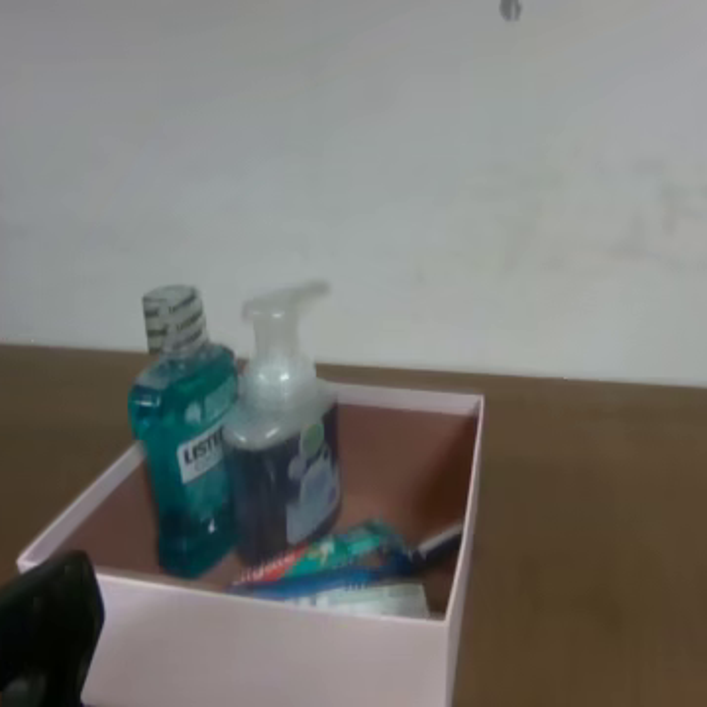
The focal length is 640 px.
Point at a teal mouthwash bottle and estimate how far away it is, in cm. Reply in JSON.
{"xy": [181, 399], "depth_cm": 35.0}
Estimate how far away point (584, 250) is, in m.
0.60
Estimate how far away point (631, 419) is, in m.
0.57
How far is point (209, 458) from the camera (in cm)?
36.9
